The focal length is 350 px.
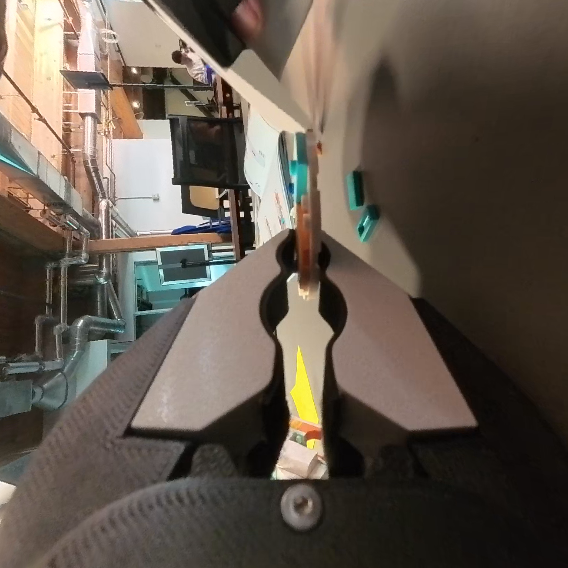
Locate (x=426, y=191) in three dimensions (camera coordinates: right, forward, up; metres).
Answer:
(0.043, 0.100, 0.028)

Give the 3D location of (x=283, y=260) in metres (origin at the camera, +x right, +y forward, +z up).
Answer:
(0.001, 0.115, 0.008)

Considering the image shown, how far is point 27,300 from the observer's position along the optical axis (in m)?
4.376

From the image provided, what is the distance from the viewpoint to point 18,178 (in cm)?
382.3

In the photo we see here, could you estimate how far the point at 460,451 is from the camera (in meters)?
0.061

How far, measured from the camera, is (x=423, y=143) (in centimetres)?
9.9

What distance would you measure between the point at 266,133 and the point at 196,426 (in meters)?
0.318

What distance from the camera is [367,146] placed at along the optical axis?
0.137m

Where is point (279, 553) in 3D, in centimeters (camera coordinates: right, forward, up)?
(0.0, 4.8, -3.5)

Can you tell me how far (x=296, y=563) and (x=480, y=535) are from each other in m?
0.025

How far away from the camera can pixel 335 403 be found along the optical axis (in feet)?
0.249

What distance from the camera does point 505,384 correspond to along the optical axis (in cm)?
7.0

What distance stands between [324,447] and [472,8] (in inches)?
9.84

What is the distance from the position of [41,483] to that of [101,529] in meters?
0.016

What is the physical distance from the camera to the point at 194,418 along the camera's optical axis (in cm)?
6.8

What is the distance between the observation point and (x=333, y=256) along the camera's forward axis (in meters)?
0.114
